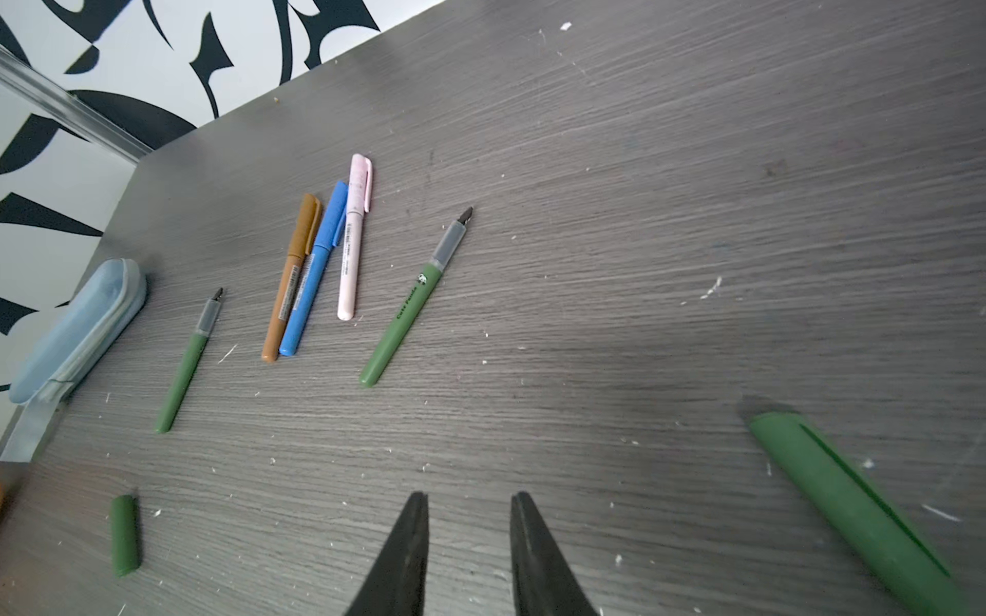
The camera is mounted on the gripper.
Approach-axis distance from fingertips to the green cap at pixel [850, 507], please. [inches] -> ~0.3 inches
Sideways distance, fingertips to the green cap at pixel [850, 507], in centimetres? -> right by 11.5 centimetres
